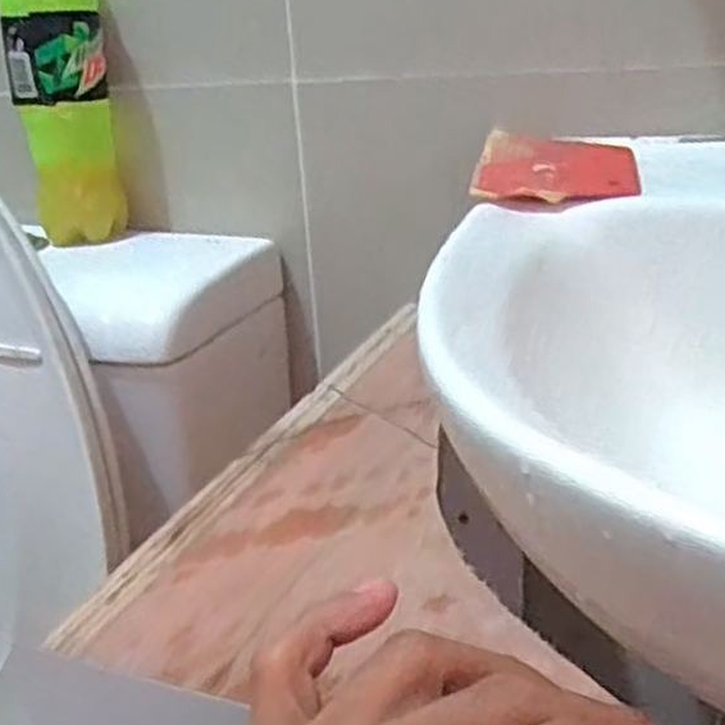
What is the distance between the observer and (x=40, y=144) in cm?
59.7

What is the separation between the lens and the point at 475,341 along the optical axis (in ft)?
1.06

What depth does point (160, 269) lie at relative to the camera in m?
0.58

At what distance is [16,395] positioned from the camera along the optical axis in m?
0.50

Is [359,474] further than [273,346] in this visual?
No

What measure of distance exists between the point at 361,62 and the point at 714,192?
23.5 centimetres

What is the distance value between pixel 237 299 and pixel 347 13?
0.619 ft

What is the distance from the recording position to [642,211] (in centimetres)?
42.3

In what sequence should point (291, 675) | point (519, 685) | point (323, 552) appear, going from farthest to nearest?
point (323, 552)
point (291, 675)
point (519, 685)

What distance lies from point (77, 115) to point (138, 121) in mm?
45

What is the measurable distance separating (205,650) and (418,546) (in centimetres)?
9.0

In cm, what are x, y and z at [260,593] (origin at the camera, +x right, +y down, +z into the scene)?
(-3.7, 8.4, 31.5)

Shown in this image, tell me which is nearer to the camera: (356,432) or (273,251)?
(356,432)

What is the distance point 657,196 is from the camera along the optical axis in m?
0.43

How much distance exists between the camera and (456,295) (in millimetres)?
355

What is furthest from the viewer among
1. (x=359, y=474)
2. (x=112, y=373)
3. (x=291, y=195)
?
(x=291, y=195)

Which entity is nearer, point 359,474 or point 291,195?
point 359,474

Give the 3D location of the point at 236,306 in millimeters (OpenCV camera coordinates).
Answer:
(-83, -36, 581)

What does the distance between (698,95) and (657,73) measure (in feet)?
0.09

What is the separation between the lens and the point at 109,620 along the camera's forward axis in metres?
0.30

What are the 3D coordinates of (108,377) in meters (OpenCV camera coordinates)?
(-0.150, 0.009, 0.515)

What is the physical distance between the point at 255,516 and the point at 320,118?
0.31m

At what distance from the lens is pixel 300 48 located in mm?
560
